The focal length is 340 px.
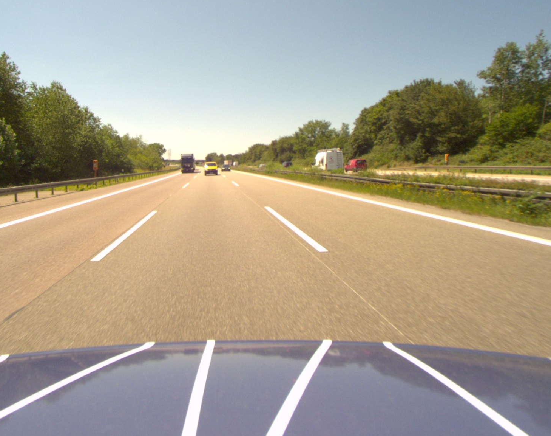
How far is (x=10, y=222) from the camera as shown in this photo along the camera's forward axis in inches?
383

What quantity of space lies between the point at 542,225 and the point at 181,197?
13411mm

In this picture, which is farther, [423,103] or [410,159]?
[410,159]

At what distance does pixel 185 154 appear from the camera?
6593 cm

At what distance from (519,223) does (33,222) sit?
1315 centimetres

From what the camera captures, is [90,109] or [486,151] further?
[486,151]

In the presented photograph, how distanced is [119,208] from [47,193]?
38.1 ft

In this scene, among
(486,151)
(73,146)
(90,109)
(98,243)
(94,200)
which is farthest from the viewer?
(486,151)

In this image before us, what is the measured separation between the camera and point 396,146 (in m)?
60.0

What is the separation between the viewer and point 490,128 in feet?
142

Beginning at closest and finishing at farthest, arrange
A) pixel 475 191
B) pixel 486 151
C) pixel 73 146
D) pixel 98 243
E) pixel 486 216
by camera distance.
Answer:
pixel 98 243 < pixel 486 216 < pixel 475 191 < pixel 73 146 < pixel 486 151

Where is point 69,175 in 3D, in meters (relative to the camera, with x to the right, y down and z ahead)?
(-20.79, -4.07, 31.16)

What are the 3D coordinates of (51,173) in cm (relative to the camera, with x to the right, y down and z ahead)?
(-2043, -384, 2793)

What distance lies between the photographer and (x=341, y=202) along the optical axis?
14125mm

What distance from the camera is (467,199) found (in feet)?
39.4

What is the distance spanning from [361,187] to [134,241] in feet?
44.3

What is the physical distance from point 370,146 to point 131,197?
6351 centimetres

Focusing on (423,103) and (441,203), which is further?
(423,103)

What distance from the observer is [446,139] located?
49423 mm

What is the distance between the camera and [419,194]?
14870 mm

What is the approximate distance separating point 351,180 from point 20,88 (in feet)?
96.2

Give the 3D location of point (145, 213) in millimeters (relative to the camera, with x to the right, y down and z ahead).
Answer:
(-4616, -146, 11543)

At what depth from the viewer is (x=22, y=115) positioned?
2590 centimetres
